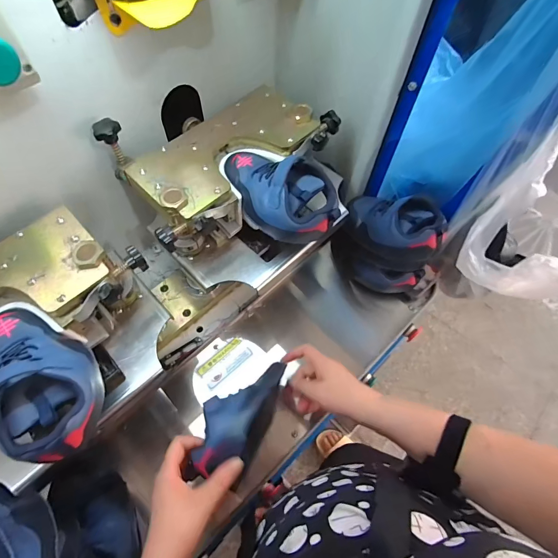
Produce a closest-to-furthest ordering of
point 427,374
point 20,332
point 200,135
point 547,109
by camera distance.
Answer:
point 20,332 → point 547,109 → point 200,135 → point 427,374

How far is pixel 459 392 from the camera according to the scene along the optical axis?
1392 mm

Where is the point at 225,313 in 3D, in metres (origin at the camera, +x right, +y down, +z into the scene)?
(-0.103, 0.064, 0.636)

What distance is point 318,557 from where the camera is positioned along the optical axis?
0.29 meters

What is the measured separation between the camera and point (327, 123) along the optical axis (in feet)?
1.85

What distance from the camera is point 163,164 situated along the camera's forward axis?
48.9 centimetres

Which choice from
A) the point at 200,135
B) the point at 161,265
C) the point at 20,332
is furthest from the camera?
the point at 161,265

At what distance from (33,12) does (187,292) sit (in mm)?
436

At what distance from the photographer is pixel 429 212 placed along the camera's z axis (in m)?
0.58

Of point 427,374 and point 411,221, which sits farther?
point 427,374

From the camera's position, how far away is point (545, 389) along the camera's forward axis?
1.44 metres

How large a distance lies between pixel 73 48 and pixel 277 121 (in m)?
0.28

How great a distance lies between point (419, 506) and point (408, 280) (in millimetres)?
367

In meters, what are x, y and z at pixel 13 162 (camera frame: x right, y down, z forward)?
(-0.346, -0.152, 0.418)

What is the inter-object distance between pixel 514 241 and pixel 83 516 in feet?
2.80

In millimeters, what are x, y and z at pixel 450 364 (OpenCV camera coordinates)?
(706, 356, 1480)

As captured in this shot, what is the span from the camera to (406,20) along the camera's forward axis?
1.411 feet

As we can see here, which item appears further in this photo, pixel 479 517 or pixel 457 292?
pixel 457 292

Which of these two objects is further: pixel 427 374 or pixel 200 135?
pixel 427 374

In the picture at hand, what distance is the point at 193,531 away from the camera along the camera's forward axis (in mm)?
341

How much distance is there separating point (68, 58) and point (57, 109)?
0.216 ft

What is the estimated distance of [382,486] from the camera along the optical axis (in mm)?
350

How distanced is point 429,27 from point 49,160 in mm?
527
